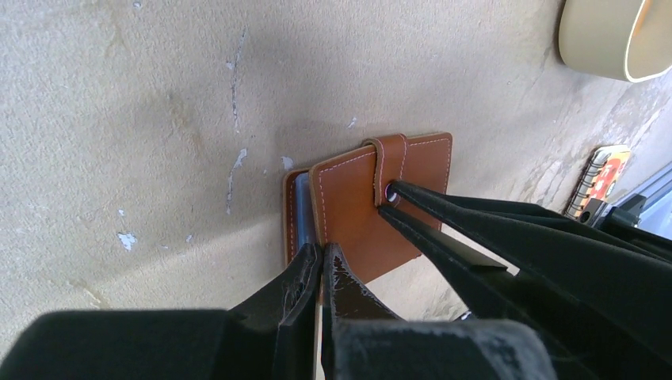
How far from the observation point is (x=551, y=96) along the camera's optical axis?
0.245 m

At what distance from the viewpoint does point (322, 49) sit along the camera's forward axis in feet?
0.456

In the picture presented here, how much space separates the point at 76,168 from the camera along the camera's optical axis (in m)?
0.112

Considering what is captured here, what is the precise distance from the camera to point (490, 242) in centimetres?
12.8

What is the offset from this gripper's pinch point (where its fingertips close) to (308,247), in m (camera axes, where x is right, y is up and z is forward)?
(-0.005, 0.004, -0.015)

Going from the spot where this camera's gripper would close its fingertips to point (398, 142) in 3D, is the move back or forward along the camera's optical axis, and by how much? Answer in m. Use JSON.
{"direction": "forward", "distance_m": 0.020}

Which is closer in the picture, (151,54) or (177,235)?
(151,54)

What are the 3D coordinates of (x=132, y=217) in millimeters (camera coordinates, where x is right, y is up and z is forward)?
(-79, -9, 129)

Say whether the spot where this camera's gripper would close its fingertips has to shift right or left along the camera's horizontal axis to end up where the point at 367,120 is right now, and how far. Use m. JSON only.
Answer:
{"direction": "right", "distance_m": 0.021}

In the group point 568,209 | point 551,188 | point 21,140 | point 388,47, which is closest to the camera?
point 21,140

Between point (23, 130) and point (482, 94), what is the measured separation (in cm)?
21.1

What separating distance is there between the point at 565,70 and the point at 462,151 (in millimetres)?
104

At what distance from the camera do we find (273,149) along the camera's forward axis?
0.148 m

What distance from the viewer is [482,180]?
0.807 ft

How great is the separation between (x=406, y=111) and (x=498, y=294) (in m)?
0.100

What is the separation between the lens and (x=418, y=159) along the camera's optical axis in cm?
17.9

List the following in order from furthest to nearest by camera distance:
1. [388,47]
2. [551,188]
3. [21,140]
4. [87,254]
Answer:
[551,188]
[388,47]
[87,254]
[21,140]

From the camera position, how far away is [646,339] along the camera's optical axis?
0.085 meters

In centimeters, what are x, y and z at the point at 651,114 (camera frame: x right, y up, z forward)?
(33.7, 8.6, 36.5)

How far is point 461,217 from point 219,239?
10.6 centimetres

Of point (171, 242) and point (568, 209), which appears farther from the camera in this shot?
point (568, 209)

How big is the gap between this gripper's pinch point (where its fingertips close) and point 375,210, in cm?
3.8

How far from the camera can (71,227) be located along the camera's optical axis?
119 mm

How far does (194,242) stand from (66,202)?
0.048m

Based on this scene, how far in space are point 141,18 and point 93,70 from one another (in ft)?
0.071

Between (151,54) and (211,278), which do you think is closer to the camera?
(151,54)

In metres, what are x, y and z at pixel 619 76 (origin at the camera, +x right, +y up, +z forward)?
(0.165, 0.069, 0.199)
